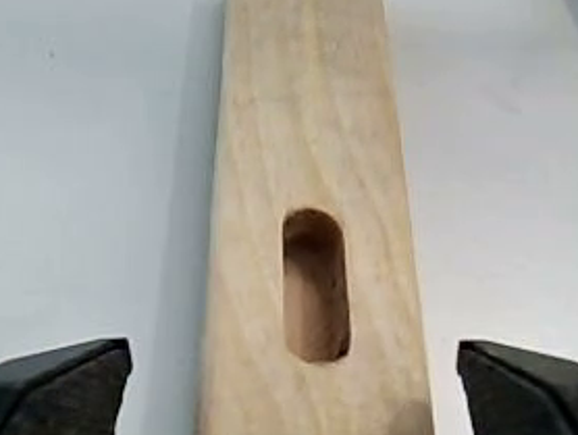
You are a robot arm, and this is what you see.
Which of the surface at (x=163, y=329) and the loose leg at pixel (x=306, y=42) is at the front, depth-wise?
The surface at (x=163, y=329).
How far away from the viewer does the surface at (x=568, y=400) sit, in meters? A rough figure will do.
0.07 m.
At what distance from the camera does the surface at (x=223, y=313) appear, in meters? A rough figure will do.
0.10 m.
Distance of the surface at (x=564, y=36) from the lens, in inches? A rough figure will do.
8 in.
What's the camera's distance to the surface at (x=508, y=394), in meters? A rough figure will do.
0.08 m.
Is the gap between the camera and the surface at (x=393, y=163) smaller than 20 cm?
Yes.
